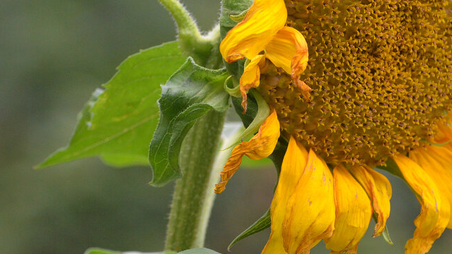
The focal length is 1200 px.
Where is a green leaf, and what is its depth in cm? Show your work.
Position in the image: (122, 112)
Edges: (46, 166), (176, 43)
Apparent span = sqrt((176 - 46)**2 + (166 - 43)**2) = 179 px
Real span ~ 8.0 cm
Distance = focal length * real span / apparent span = 1200 * 8.0 / 179 = 53.6 cm
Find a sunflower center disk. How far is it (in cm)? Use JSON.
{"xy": [378, 52], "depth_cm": 49.7}
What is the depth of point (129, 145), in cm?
55.5
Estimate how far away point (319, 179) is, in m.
0.47
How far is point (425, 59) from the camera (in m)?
0.51
